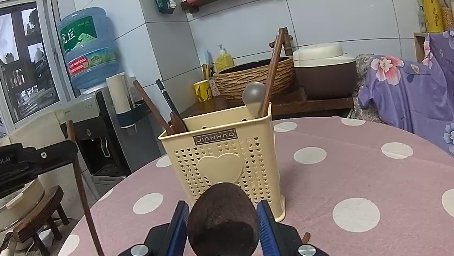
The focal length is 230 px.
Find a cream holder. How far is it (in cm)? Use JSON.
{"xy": [223, 164], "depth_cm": 28.5}
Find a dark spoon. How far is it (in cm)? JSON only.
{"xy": [221, 229], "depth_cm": 10.3}
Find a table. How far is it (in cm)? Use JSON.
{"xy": [393, 206], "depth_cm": 25.4}
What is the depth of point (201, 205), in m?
0.11
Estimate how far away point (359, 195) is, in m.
0.30
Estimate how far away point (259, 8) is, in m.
1.08
